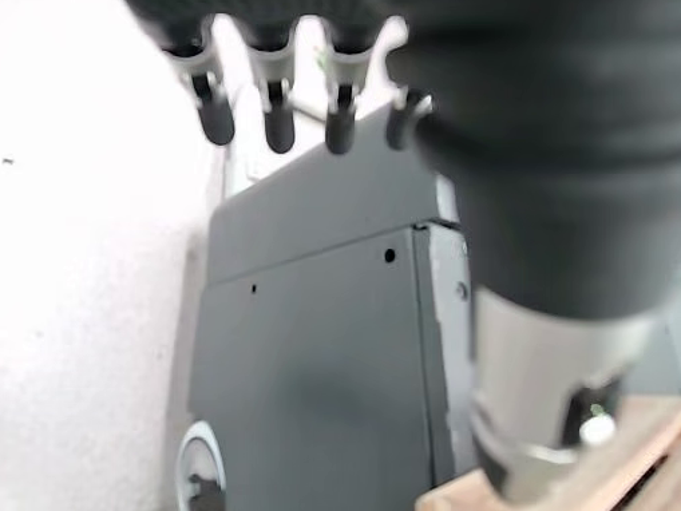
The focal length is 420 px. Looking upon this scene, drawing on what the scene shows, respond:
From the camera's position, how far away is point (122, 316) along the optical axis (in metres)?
0.56

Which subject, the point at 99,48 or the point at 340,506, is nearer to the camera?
the point at 340,506

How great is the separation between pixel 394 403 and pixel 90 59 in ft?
2.19

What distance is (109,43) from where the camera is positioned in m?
0.65

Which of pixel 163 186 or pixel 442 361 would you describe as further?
pixel 163 186

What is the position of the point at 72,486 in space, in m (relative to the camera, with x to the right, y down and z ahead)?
(-0.309, 0.266, 0.471)

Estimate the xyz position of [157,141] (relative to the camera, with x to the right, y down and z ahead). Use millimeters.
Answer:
(-292, -181, 661)

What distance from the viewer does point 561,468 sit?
85 millimetres

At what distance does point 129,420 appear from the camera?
0.53 m

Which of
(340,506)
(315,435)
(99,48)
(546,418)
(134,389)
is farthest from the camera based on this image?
(99,48)

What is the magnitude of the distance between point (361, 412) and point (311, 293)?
119 millimetres

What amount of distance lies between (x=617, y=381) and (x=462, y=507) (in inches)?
6.13

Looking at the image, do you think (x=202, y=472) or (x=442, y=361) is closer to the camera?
(x=442, y=361)

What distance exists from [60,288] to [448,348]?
1.606 ft

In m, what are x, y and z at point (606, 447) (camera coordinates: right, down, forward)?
(0.172, 0.125, 0.274)

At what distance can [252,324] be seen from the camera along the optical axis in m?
0.44

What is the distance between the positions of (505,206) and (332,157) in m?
0.36

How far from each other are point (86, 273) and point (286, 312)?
0.32 metres

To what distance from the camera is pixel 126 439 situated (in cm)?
51.9

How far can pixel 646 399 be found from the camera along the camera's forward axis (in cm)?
41.2

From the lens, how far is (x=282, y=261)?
16.85 inches

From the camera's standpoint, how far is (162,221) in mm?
629

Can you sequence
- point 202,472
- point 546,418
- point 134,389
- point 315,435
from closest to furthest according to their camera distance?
1. point 546,418
2. point 315,435
3. point 202,472
4. point 134,389
